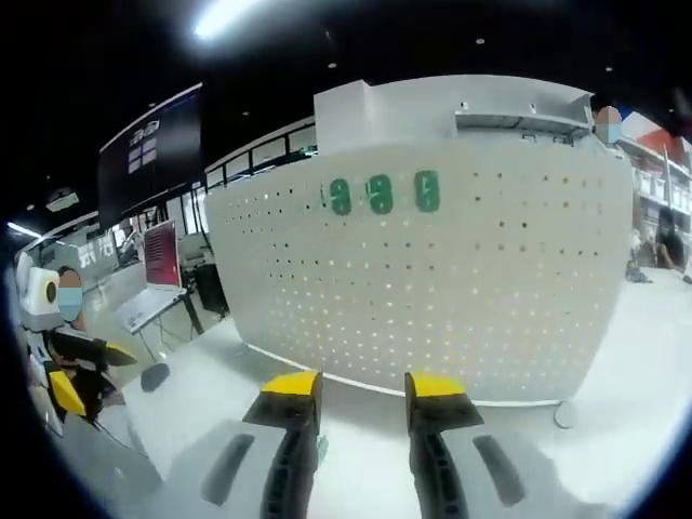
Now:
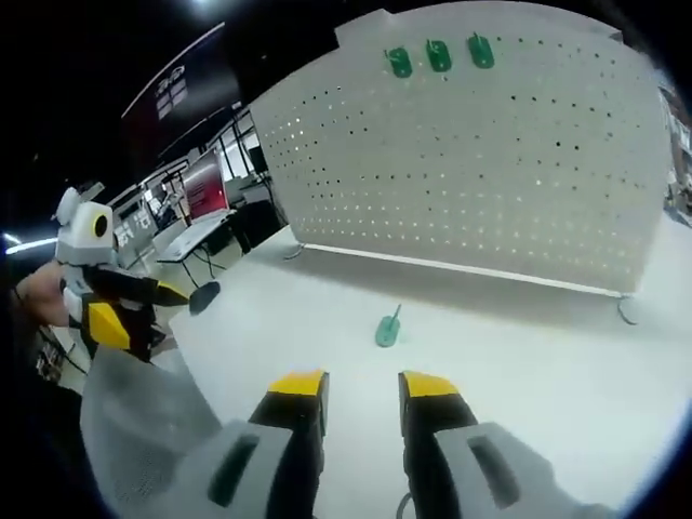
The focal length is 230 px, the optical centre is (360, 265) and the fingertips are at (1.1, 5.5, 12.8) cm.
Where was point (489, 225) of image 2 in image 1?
[436, 351]
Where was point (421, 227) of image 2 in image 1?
[365, 348]
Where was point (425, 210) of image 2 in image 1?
[370, 334]
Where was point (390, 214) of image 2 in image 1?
[335, 332]
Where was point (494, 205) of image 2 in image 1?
[442, 334]
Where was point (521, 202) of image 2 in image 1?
[471, 331]
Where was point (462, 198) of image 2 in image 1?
[409, 326]
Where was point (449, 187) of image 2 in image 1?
[395, 316]
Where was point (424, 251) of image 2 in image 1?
[367, 372]
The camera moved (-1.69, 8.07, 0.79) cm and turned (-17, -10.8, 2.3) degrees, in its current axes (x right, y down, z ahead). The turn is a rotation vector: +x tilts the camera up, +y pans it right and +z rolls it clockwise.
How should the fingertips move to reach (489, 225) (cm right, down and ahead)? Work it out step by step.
Same point in image 1: (436, 351)
Lens distortion: too large to triangulate
Estimated depth ≈ 27.3 cm
Right of the camera ≈ 17.5 cm
Down from the camera ≈ -5.5 cm
Offset = (right, down, depth) − fingertips = (17.5, -5.5, 27.3) − (1.1, 5.5, 12.8) = (16.4, -11.0, 14.5) cm
Would the fingertips close on that exact spot? no
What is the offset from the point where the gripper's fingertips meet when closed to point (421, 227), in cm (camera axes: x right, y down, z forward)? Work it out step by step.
Same point in image 1: (365, 348)
Lens distortion: too large to triangulate
Estimated depth ≈ 34.0 cm
Right of the camera ≈ 9.3 cm
Down from the camera ≈ -5.9 cm
Offset = (right, down, depth) − fingertips = (9.3, -5.9, 34.0) − (1.1, 5.5, 12.8) = (8.2, -11.4, 21.2) cm
Would the fingertips close on that exact spot? no
